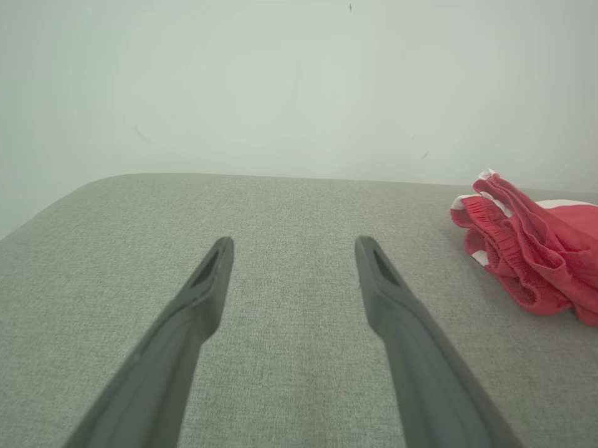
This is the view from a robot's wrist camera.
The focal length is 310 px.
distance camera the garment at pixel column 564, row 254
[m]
0.199 m
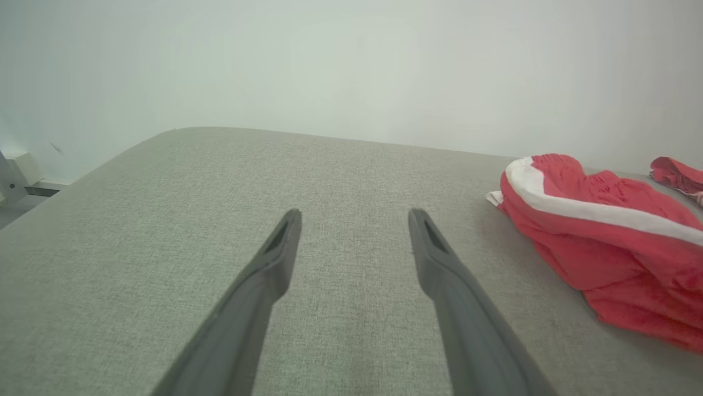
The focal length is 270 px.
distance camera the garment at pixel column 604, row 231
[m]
0.176 m
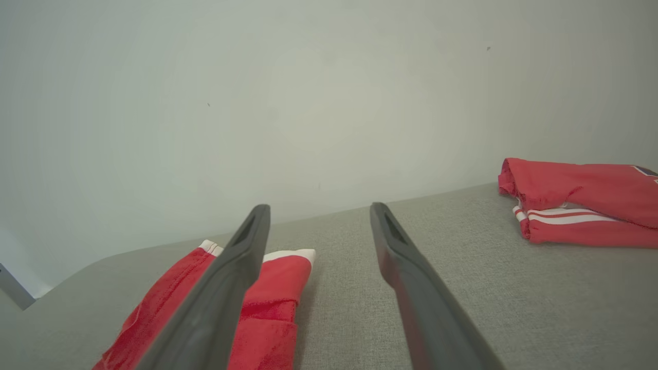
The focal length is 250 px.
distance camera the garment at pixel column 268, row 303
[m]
0.210 m
